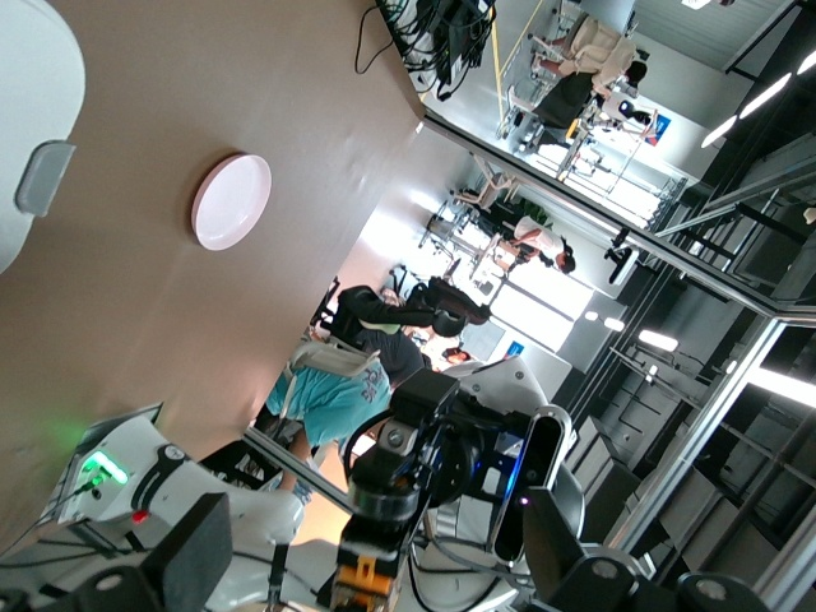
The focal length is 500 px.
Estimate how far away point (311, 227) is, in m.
1.270
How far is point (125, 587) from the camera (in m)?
0.102
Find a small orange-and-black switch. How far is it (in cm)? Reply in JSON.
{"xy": [360, 569], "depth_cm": 32.1}
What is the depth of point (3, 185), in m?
0.365
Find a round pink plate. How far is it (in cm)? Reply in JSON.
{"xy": [231, 203], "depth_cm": 87.9}
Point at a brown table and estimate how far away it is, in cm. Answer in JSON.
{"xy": [154, 191], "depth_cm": 71.8}
